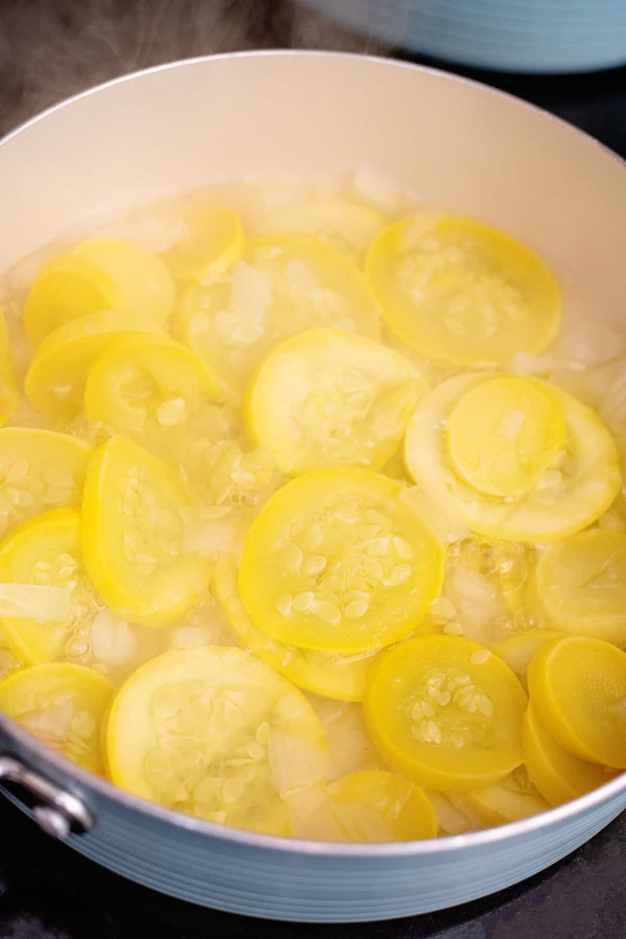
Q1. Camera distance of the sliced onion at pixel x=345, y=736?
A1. approx. 15.2 inches

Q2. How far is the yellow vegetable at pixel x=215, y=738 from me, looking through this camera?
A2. approx. 14.5 inches

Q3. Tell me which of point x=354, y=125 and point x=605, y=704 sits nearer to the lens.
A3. point x=605, y=704

